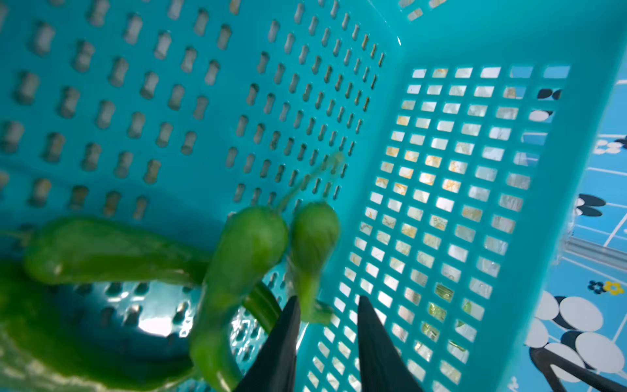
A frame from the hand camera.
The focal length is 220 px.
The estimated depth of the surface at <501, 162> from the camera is 4.9 in.
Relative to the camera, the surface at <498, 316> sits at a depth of 4.4 in.
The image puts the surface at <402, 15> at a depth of 5.8 in.
